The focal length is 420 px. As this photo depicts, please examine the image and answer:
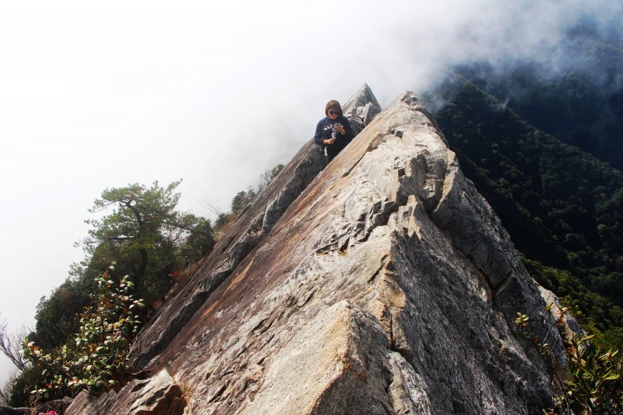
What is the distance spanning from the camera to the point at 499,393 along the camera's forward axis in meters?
4.97

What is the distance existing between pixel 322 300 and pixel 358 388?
5.65 feet

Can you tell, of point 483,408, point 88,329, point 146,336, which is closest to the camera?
point 483,408

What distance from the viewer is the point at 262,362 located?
4.74m

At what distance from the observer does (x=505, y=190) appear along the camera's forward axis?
8011 centimetres

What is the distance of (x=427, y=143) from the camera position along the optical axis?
866 cm

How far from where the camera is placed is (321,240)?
20.6 feet

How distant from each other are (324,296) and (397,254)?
3.35ft

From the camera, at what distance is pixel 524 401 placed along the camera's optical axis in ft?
17.3

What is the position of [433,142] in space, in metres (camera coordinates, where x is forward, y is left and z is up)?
(8.69, -2.53, 1.33)

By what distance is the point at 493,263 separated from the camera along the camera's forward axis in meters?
6.80

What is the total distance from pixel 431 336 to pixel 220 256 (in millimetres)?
8369

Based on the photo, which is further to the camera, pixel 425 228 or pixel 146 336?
pixel 146 336

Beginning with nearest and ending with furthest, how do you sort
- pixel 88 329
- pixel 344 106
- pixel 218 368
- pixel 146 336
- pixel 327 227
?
pixel 218 368 < pixel 327 227 < pixel 88 329 < pixel 146 336 < pixel 344 106

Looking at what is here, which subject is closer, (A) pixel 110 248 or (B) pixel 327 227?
(B) pixel 327 227

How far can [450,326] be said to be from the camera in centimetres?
505

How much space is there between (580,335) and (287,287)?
6657 millimetres

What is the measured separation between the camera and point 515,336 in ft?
20.4

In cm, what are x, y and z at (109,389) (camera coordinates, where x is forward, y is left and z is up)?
(771, 381, -344)

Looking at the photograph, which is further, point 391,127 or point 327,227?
point 391,127

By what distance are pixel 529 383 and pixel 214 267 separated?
8085 mm

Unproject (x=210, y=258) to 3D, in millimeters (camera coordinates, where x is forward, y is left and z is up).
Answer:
(13504, 3280, -1659)

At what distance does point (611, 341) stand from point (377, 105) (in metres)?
15.1
